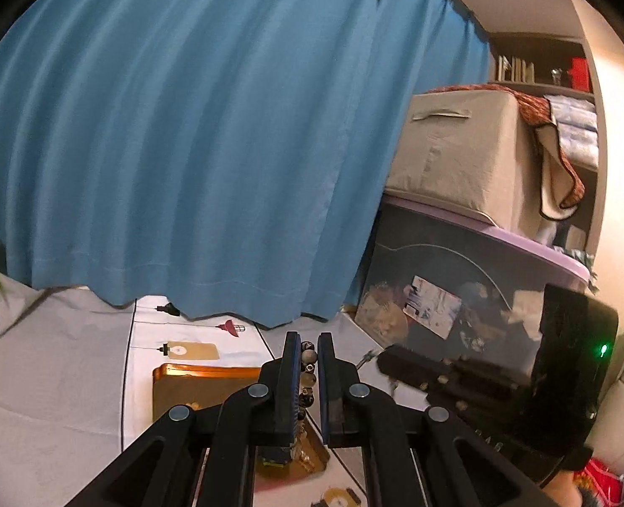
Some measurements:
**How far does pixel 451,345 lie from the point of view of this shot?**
53.4 centimetres or so.

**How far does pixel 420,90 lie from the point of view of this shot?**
64.1 centimetres or so.

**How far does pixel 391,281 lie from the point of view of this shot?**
73.8 centimetres or so.

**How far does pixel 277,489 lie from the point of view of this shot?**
23.3 centimetres or so.

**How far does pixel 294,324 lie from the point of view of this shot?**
73.1 centimetres or so.

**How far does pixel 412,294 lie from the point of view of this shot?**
65.8 centimetres or so.

